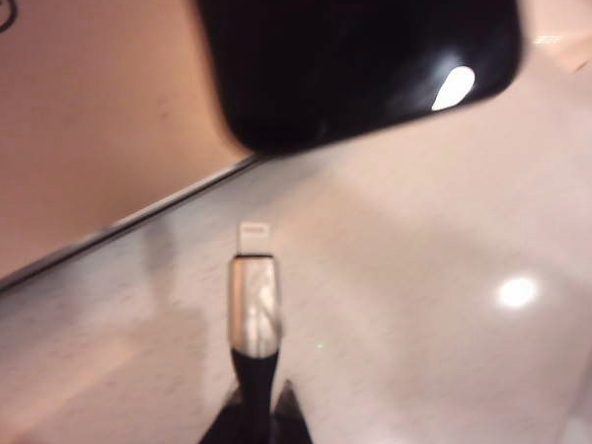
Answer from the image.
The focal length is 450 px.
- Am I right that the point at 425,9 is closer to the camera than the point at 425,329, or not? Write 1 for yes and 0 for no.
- 1
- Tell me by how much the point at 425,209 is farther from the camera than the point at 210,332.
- It's 91 millimeters deeper.
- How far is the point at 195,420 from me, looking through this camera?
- The depth is 159 millimeters.
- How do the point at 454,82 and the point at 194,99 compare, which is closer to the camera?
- I'd say the point at 454,82.
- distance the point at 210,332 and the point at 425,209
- 152 millimeters or so.
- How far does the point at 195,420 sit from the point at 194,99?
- Close to 133 millimeters.
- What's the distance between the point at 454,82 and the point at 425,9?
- Just about 19 millimeters.
